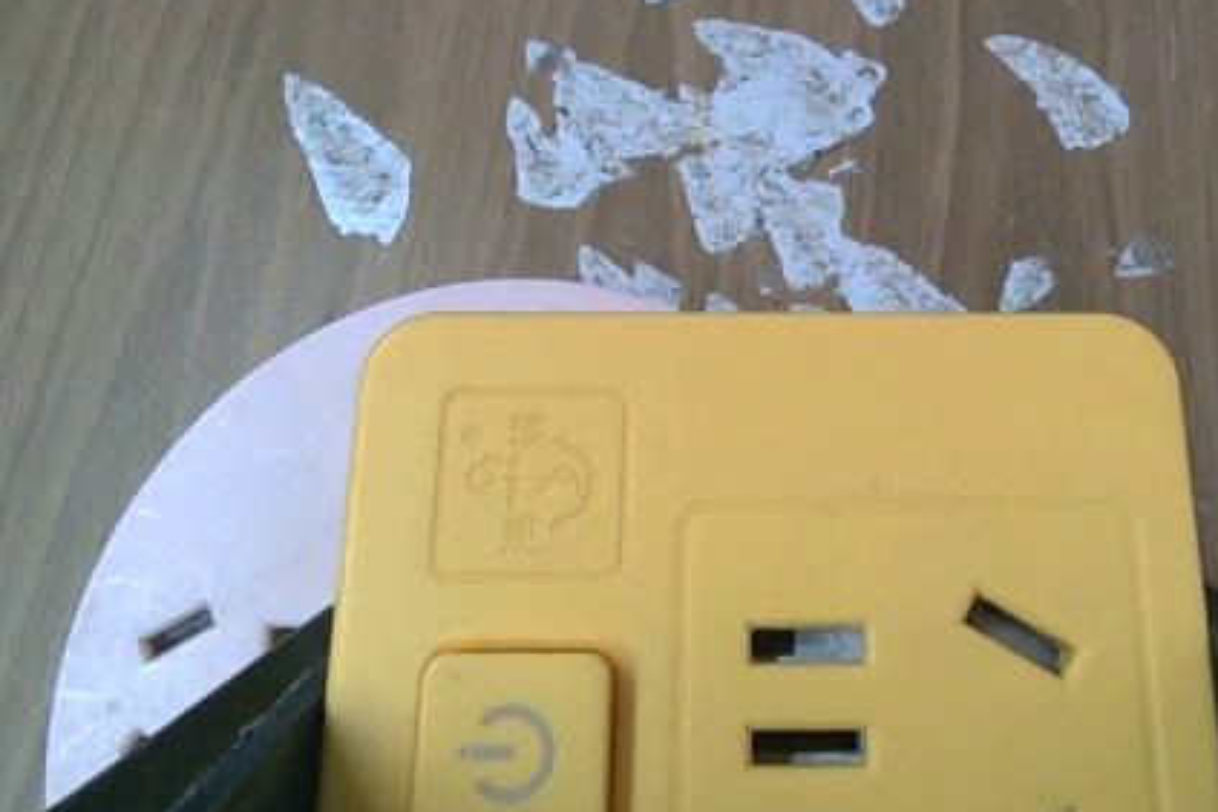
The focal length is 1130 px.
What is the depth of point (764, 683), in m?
0.073
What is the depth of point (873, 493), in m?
0.077
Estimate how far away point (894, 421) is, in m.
0.079
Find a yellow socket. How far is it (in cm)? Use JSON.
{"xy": [761, 525], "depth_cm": 7.6}
